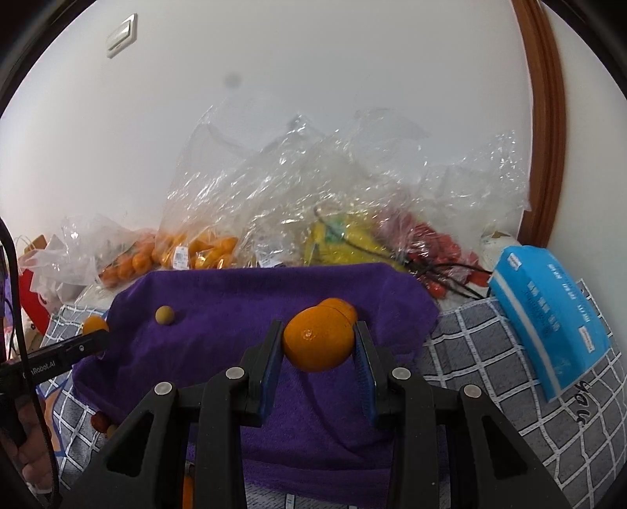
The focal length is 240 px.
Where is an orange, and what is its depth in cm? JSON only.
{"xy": [318, 338], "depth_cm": 10.0}
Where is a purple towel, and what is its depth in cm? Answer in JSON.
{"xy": [316, 448], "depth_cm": 13.6}
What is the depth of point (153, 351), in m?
0.22
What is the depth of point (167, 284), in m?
0.28
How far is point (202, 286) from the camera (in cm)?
28.1
